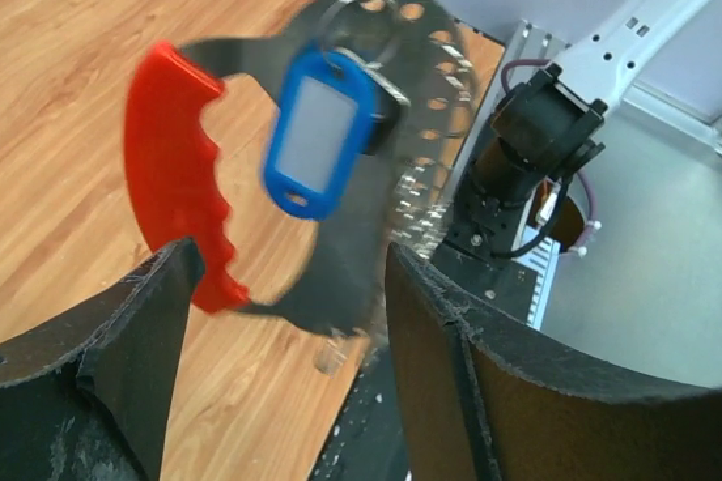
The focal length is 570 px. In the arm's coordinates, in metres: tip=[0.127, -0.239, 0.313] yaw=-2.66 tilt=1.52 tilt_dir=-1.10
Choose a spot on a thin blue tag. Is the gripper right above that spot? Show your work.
Thin blue tag: at (344, 118)
Going straight down, the gripper lands at: (205, 462)
Gap right in the image ~ 0.007 m
Gap up in the image ~ 0.015 m
Image right, in the arm's axes = (cos(yaw), sin(yaw)) = (cos(-2.66), sin(-2.66)) = (-0.886, -0.463)
Image up, in the arm's axes = (-sin(yaw), cos(yaw)) = (0.463, -0.886)
Move = gap right * image right + gap up * image up = 0.007 * (-0.886, -0.463) + 0.015 * (0.463, -0.886) = (0.001, -0.017) m
New position = tip + move = (0.127, -0.239) + (0.001, -0.017) = (0.128, -0.256) m
Distance to move = sqrt(0.001**2 + (-0.017)**2) = 0.017 m
Lined up (within 0.02 m)? 0.017 < 0.02, so yes
